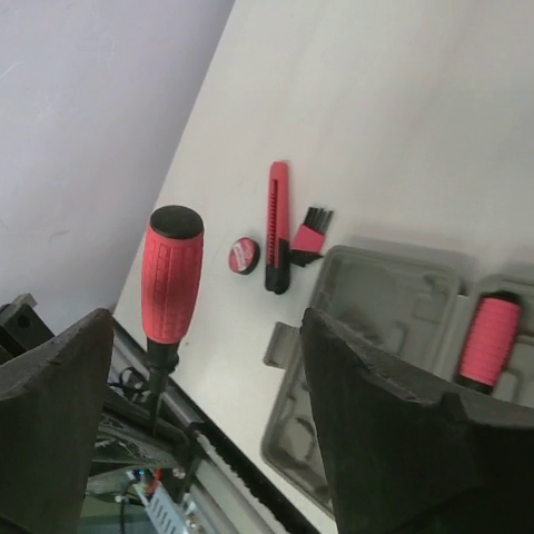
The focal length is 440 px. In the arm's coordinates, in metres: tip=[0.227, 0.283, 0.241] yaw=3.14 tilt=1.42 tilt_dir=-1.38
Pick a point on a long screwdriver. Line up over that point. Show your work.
Long screwdriver: pixel (171, 264)
Spot straight below the gripper: (483, 385)
Offset right in the image ~ 0.000 m
Offset up in the image ~ 0.015 m
Image right, in the arm's axes = (cos(yaw), sin(yaw)) = (cos(3.14), sin(3.14)) = (-1.000, 0.002)
Image up, in the arm's axes = (-sin(yaw), cos(yaw)) = (-0.002, -1.000)
Move = offset right * image right + offset up * image up = 0.000 * (-1.000, 0.002) + 0.015 * (-0.002, -1.000) = (0.000, -0.015) m
Goal = tip + move = (0.227, 0.283) + (0.000, -0.015) = (0.227, 0.268) m
Length of the move = sqrt(0.000**2 + (-0.015)**2) = 0.015 m
Lined up to begin with (within 0.02 m)? 0.015 < 0.02, so yes
